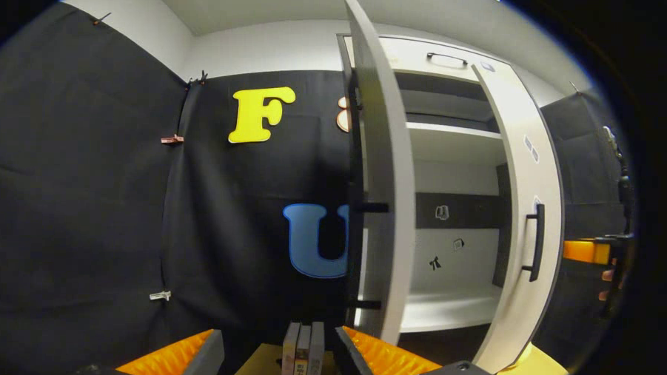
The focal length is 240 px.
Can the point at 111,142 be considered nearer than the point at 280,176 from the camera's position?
Yes

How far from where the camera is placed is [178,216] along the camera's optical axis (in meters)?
0.790

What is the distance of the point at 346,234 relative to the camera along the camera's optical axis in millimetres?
884

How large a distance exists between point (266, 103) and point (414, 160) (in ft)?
2.298

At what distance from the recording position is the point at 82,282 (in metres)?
0.322

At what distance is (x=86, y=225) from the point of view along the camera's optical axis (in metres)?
0.397

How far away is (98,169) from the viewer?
46.6 centimetres

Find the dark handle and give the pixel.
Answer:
(372,208)

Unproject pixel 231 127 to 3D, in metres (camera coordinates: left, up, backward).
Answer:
(0.435, 0.317, -0.954)

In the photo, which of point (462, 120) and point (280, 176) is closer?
point (462, 120)

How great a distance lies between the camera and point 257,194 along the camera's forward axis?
2.970 ft

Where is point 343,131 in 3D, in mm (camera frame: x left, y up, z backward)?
(-48, 267, -972)

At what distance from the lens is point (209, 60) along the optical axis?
1080 millimetres

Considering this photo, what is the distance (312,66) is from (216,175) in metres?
0.782

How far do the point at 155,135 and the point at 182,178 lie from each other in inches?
9.84

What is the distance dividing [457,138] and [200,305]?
1.105 m

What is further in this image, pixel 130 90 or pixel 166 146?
pixel 166 146

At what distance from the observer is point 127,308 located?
463 millimetres
